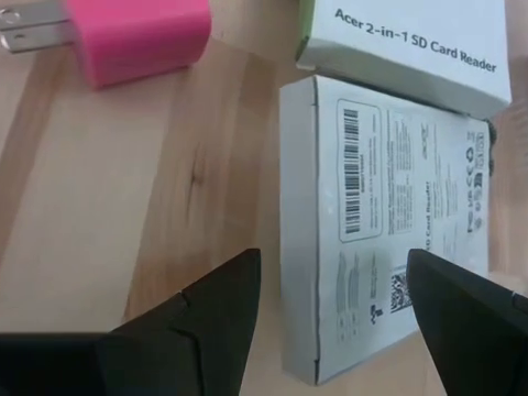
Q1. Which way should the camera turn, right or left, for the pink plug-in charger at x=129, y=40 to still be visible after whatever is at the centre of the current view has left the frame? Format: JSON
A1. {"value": "left"}

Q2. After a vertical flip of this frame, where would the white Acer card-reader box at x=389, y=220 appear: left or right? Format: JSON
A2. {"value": "right"}

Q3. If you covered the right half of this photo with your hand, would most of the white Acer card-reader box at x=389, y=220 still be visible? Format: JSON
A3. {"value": "no"}

